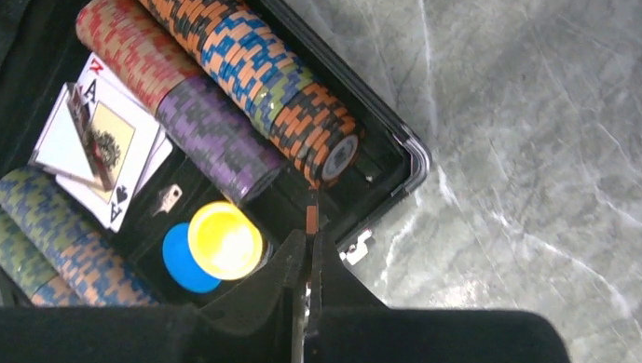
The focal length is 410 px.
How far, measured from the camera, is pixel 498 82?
20.1 centimetres

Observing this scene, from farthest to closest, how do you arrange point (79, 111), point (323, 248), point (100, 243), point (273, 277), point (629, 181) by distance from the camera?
1. point (100, 243)
2. point (79, 111)
3. point (629, 181)
4. point (323, 248)
5. point (273, 277)

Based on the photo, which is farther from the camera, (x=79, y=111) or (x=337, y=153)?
(x=79, y=111)

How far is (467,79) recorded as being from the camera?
8.08 inches

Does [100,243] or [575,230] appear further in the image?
[100,243]

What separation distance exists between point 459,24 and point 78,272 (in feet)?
0.91

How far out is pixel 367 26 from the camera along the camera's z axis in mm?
217

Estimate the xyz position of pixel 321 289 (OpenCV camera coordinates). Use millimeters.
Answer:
(0, 24, 89)

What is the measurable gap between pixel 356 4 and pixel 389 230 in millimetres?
127

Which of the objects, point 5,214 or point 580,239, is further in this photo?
point 5,214

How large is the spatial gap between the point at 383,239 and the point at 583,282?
0.11 metres

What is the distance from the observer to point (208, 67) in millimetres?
203

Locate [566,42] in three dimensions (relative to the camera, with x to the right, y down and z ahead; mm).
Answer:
(115, -65, 187)

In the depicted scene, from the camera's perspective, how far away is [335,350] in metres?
0.03

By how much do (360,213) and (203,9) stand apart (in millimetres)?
125

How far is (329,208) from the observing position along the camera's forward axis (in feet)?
0.72

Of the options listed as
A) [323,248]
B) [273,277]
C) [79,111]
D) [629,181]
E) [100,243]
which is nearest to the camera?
[273,277]

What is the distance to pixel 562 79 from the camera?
0.626 ft

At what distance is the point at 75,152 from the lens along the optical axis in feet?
0.86

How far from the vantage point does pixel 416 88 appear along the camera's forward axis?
21.5 centimetres

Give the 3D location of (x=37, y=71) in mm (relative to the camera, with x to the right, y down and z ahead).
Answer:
(-174, -68, 249)

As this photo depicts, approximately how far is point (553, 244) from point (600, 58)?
0.09m

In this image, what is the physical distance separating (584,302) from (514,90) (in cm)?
11.7
